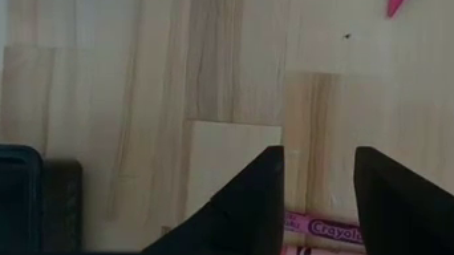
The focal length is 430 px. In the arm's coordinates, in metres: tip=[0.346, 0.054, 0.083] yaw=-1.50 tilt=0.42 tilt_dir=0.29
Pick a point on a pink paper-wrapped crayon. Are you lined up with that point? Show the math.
Pink paper-wrapped crayon: pixel (324, 230)
Spot straight below the gripper: (330, 147)
Offset right in the image ≈ -0.004 m
Offset up in the image ≈ -0.038 m
Image right, in the arm's axes = (cos(yaw), sin(yaw)) = (cos(-1.50), sin(-1.50)) = (0.071, -0.997)
Image up, in the arm's axes = (-sin(yaw), cos(yaw)) = (0.997, 0.071)
Move = offset right × image right + offset up × image up = -0.004 × (0.071, -0.997) + (-0.038) × (0.997, 0.071) = (-0.038, 0.001) m
New position = tip + move = (0.346, 0.054) + (-0.038, 0.001) = (0.308, 0.055) m
Length of the move = √((-0.038)² + 0.001²) = 0.038 m
Lined up (within 0.02 m)? 0.038 ≥ 0.02, so no
